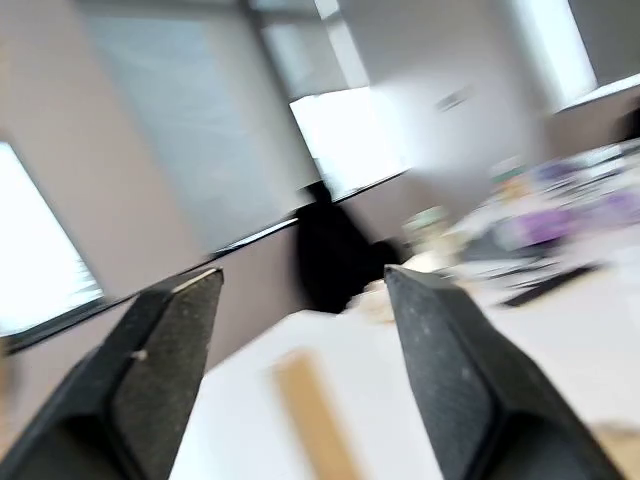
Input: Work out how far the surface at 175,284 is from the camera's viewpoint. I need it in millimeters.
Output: 78
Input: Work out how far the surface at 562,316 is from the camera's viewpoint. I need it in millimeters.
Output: 490
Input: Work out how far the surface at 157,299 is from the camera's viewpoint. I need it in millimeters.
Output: 73
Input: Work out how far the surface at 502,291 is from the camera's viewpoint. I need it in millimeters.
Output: 623
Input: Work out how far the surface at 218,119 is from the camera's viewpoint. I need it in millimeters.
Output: 1678
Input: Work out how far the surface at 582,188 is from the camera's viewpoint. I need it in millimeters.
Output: 991
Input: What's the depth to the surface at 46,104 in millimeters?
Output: 1195
